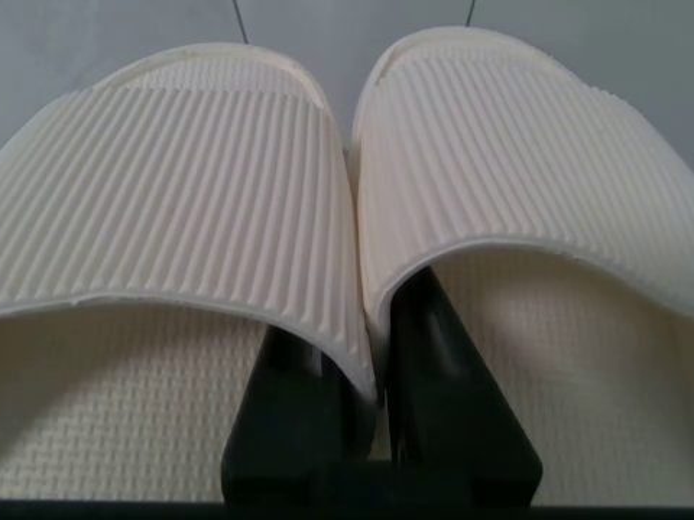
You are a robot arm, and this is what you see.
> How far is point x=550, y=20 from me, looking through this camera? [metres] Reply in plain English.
From where the picture was taken, point x=550, y=20 is about 0.388 metres away.
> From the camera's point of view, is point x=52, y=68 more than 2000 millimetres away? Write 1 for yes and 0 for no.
0
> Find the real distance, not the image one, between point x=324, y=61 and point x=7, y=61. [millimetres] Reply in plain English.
As the crow flies, point x=324, y=61 to point x=7, y=61 is 756 millimetres.
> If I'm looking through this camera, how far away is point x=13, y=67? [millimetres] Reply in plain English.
The z-distance from the camera to point x=13, y=67 is 868 millimetres.
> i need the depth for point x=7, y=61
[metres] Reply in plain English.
The range from the camera to point x=7, y=61 is 0.872 metres.
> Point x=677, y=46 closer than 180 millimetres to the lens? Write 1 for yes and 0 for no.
0
